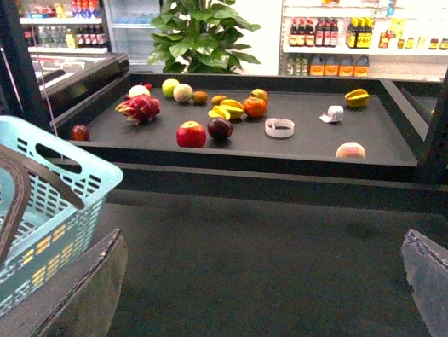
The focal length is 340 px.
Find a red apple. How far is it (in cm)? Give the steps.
Position in the image: (191, 131)
Endpoints: (176, 133), (205, 133)
Span in the image = 205 − 176 = 29 px
Real span ≈ 9.3 cm
Distance from the camera = focal length × real span ÷ span in the image = 340 × 9.3 ÷ 29 = 109.0 cm
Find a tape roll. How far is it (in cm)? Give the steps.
Position in the image: (276, 127)
Endpoints: (265, 127), (294, 127)
Span in the image = 294 − 265 = 29 px
Real span ≈ 10.0 cm
Distance from the camera = focal length × real span ÷ span in the image = 340 × 10.0 ÷ 29 = 117.2 cm
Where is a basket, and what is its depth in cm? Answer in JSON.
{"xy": [53, 234], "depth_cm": 44.7}
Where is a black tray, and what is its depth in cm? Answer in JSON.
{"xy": [251, 267], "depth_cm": 66.6}
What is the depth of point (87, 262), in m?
0.084
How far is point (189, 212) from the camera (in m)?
0.817
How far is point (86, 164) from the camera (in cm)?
58.4
